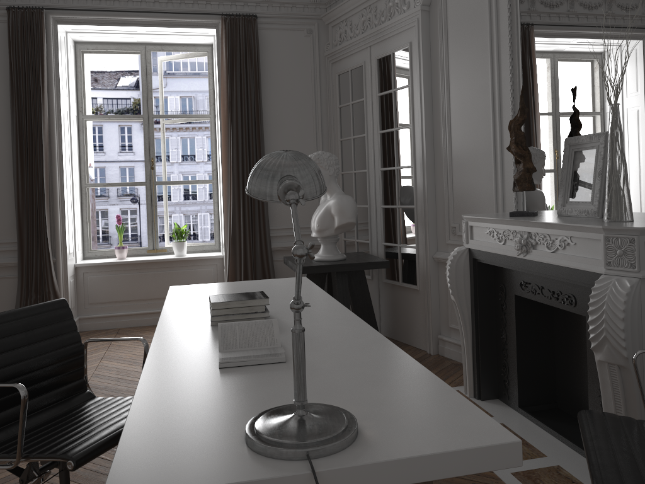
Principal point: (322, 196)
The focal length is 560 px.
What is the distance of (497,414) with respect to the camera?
10.5 feet

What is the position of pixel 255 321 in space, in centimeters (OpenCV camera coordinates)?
(-25, 47, 211)

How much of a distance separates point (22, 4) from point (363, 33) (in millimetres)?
3189

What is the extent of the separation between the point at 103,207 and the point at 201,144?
1805 millimetres

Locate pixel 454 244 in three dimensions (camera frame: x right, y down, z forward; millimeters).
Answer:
(1004, 361, 4235)

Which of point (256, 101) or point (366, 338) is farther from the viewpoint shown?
point (256, 101)

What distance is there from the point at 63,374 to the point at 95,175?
6918 millimetres

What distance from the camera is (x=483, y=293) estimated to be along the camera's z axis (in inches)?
135

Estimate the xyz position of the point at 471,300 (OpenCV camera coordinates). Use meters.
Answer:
(0.93, 0.65, 3.47)

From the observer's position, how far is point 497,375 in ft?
11.3

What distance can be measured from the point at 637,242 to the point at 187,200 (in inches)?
300

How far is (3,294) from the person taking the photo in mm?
5183

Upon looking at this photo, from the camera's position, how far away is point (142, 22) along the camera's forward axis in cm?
544

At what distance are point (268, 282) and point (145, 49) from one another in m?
3.64

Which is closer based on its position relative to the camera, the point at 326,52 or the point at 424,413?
the point at 424,413

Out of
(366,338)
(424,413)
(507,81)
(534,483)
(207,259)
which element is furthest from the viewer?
(207,259)

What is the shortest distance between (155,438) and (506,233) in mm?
2273

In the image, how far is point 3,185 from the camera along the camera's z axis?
5188 millimetres

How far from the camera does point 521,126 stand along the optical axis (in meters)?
3.53

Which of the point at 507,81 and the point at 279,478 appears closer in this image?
the point at 279,478

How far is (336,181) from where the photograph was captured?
4.69m

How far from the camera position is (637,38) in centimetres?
259

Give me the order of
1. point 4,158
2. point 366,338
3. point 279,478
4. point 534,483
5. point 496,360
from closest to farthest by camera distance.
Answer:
point 279,478
point 366,338
point 534,483
point 496,360
point 4,158
